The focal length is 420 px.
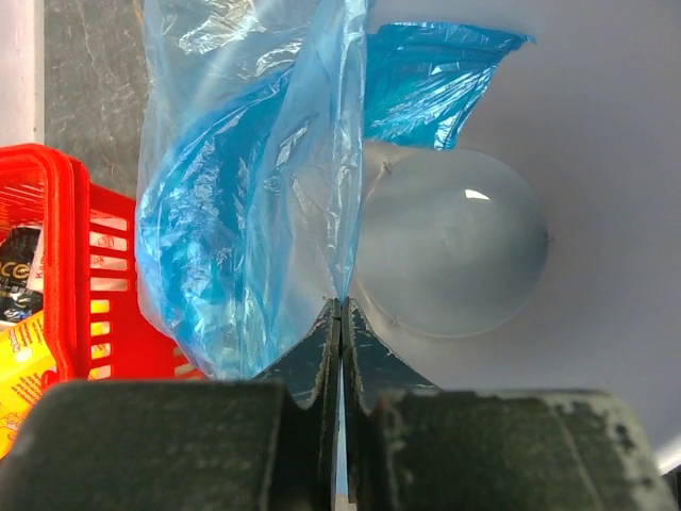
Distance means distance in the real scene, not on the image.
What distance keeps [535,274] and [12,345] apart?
482mm

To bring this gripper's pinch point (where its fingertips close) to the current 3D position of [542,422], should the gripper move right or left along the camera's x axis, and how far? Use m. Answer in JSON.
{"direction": "right", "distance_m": 0.017}

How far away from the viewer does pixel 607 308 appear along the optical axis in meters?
0.388

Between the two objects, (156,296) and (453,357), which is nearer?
(156,296)

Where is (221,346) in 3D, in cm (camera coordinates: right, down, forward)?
(-5.7, 4.1, 19.0)

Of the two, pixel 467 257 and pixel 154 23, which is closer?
pixel 154 23

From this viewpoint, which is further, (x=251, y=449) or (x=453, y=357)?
(x=453, y=357)

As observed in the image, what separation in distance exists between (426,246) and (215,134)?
0.933 feet

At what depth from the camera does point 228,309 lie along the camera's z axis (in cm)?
19.3

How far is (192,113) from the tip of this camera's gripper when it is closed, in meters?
0.125

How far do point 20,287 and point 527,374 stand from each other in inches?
19.67

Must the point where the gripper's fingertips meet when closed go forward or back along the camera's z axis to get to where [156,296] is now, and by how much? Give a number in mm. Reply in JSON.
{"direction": "forward", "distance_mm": 37}

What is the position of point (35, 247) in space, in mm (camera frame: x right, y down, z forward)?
(-313, -9, 415)

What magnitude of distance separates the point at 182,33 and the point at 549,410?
23.9cm

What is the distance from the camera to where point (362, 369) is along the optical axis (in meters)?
0.086

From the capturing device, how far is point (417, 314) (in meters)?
0.430

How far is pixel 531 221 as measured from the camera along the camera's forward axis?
1.333 ft

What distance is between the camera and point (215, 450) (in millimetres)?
30

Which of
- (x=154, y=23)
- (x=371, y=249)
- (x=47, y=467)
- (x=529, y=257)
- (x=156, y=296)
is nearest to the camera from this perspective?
(x=47, y=467)

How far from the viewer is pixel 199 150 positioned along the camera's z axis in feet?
0.614

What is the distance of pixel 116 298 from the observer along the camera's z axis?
0.302 m

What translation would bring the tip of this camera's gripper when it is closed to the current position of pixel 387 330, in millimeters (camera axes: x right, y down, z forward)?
(45, 58, 288)

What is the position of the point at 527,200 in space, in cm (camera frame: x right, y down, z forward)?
(17.7, -5.5, 40.8)

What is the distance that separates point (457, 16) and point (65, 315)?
0.280 meters

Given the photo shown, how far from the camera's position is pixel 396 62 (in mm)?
240

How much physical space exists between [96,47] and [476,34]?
529 millimetres

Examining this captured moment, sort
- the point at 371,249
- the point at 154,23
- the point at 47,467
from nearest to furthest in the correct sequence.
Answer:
1. the point at 47,467
2. the point at 154,23
3. the point at 371,249
